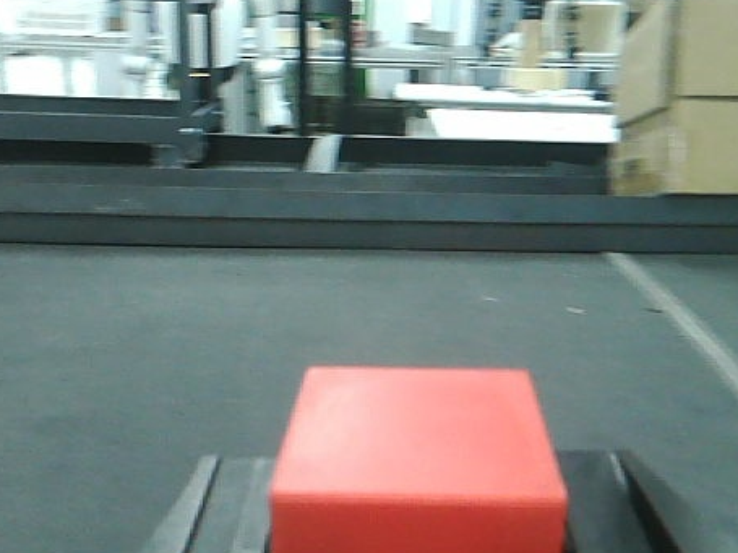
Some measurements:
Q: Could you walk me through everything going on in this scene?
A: A plain red block sits at the bottom of the view, between what look like dark gripper fingers, above a dark grey surface. Behind it runs a dark metal frame, with stacked cardboard boxes on the right. Further back is a bright, blurry workspace with shelves, white surfaces and assorted equipment.
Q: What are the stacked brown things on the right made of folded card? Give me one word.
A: Boxes
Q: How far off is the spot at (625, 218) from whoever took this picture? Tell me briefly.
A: It's roughly 41 inches from the lens.
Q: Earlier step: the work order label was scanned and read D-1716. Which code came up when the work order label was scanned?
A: It was D-1716.
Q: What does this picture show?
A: It shows a red block close to the camera over a dark grey surface, with a dark metal frame and a cluttered, bright workspace behind.
